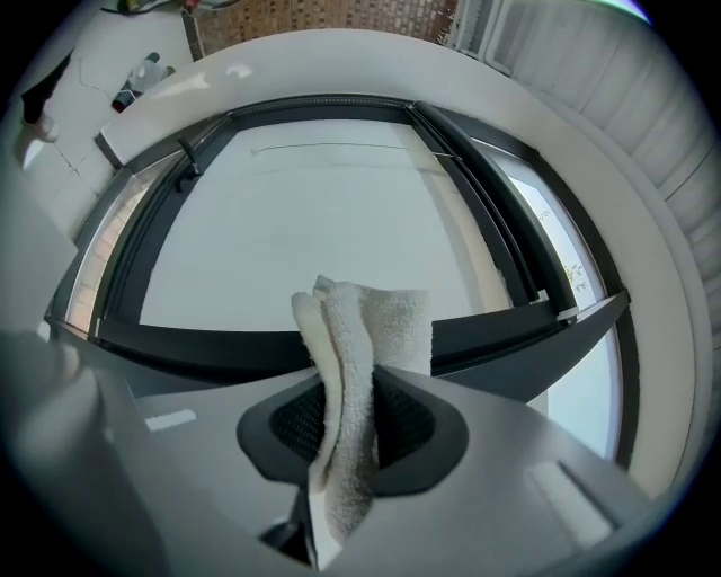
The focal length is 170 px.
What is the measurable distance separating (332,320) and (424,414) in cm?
6.6

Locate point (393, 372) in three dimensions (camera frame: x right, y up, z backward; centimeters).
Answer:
(1.9, -4.9, -9.0)

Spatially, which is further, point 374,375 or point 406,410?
point 374,375

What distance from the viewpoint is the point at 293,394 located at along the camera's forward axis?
6.5 centimetres

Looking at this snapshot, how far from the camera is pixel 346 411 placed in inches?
3.38

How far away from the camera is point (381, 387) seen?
0.088 metres

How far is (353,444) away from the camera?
8.1cm

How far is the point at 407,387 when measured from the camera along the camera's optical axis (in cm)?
7.3

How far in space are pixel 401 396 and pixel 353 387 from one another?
0.098 ft

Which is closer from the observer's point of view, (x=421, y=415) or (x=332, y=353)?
(x=421, y=415)

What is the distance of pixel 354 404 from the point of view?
8.7 cm

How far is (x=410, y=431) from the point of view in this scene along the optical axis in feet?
0.207

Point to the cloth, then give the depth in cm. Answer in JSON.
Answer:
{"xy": [363, 371], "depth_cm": 9.3}

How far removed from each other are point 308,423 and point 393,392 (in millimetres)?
48

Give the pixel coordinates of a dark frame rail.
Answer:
(225, 345)

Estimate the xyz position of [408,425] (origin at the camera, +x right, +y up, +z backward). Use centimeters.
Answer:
(2.2, -6.6, -6.5)

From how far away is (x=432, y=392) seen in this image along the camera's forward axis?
0.065m

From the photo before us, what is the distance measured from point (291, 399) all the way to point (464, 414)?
0.069m
